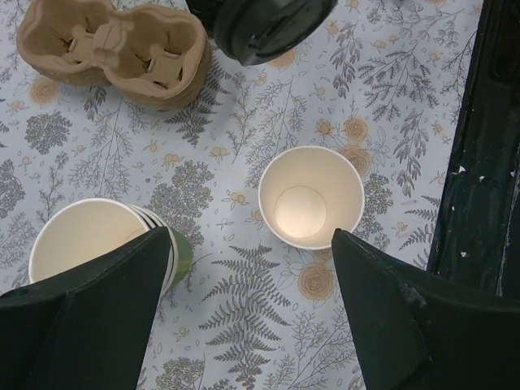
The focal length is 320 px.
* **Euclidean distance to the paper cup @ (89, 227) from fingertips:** 14.5 cm
